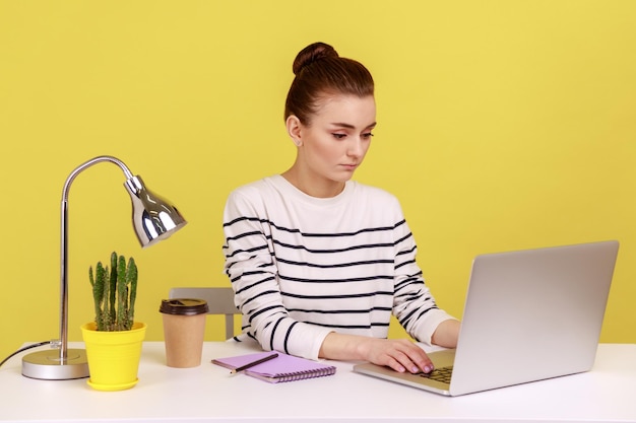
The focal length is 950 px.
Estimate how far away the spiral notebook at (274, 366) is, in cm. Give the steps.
Edge pixels: (218, 365), (335, 366)
True span ≈ 22.6 cm
Span in pixels = √((335 − 218)² + (366 − 365)²) = 117 px
Distance from the camera = focal length × true span / span in pixels = 950 × 22.6 / 117 = 183.5 cm
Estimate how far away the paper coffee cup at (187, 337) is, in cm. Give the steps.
Edge pixels: (184, 298), (184, 368)
True span ≈ 13.7 cm
Span in pixels = 368 − 298 = 70 px
Distance from the camera = focal length × true span / span in pixels = 950 × 13.7 / 70 = 185.9 cm
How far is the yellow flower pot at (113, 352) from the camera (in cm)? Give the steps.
Edge pixels: (94, 323), (94, 390)
True span ≈ 11.9 cm
Span in pixels = 390 − 323 = 67 px
Distance from the camera = focal length × true span / span in pixels = 950 × 11.9 / 67 = 168.7 cm
